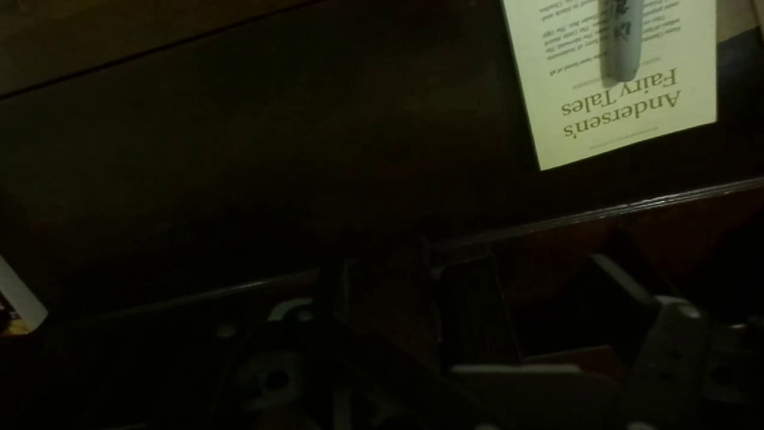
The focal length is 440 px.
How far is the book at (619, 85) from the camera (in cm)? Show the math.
Real size ≈ 13.6 cm
Edges: (520, 85), (717, 85)
Size in the image = 717 - 520 = 197 px
Distance from the camera = focal length · real size / size in the image = 440 · 13.6 / 197 = 30.4 cm
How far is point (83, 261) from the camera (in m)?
0.441
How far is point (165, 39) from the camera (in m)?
0.329
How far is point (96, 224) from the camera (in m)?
0.418
